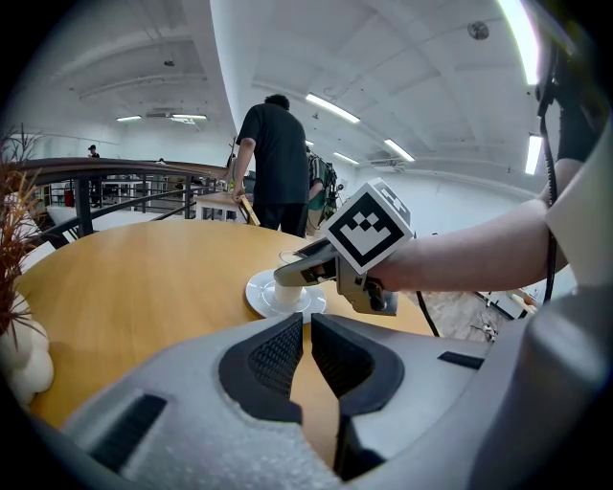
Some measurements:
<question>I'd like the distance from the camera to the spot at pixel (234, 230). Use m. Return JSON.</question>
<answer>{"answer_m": 0.533}</answer>
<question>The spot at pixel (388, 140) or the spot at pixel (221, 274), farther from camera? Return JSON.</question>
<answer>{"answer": "spot at pixel (388, 140)"}</answer>
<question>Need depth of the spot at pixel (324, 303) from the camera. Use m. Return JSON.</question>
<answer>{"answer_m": 0.250}</answer>
